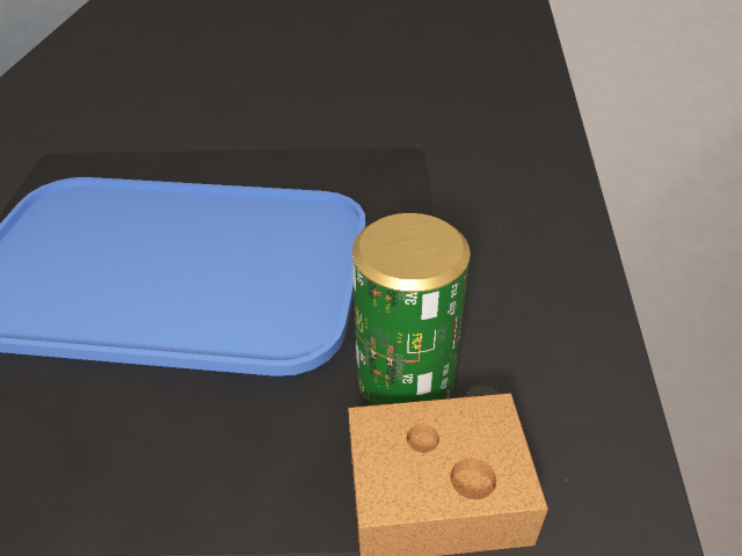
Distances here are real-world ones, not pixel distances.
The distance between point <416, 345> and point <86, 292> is 28.7 cm.
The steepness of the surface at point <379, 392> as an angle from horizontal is 90°.
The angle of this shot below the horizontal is 43°.
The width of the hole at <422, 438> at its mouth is 1.8 cm.
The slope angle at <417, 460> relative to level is 0°.
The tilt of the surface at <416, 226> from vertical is 90°.
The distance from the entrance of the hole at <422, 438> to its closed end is 1.0 cm.
